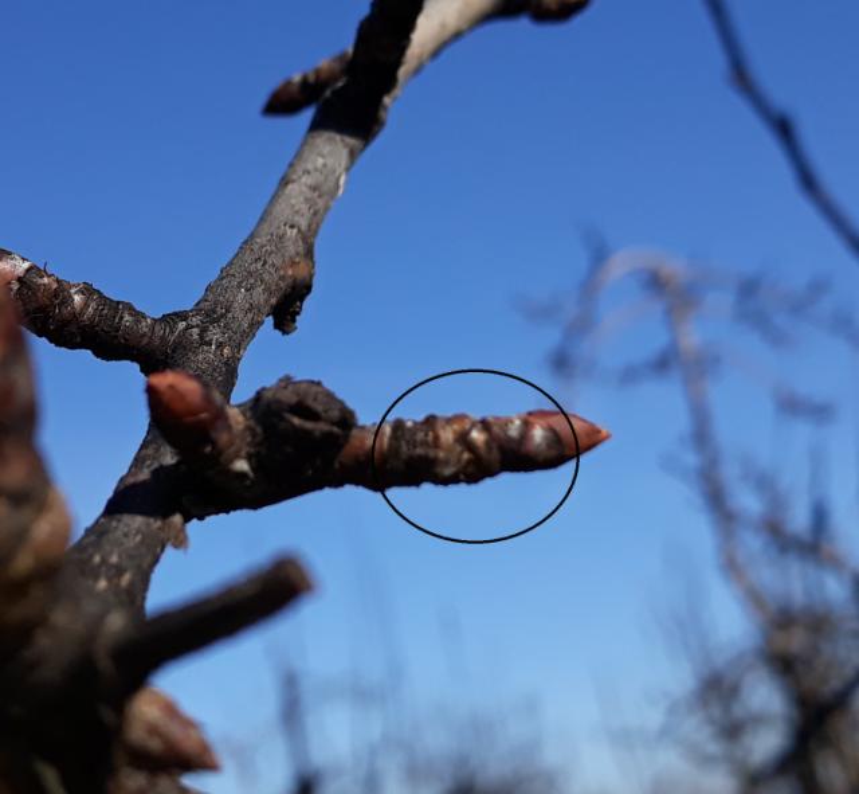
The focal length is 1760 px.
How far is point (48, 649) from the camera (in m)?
0.163
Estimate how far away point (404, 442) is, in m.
0.193
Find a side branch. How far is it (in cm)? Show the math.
Location: (341, 449)
Edges: (164, 437), (603, 441)
Apparent size = √((603 - 164)² + (441 - 437)²) = 439 px
Physical size ≈ 4.8 cm
Distance from the camera = focal length · physical size / apparent size = 1760 · 4.8 / 439 = 19.2 cm
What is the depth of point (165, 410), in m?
0.185
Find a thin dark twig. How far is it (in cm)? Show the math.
Location: (207, 621)
Edges: (116, 664), (304, 572)
Apparent size = √((304 - 116)² + (664 - 572)²) = 209 px
Physical size ≈ 1.8 cm
Distance from the camera = focal length · physical size / apparent size = 1760 · 1.8 / 209 = 15.2 cm
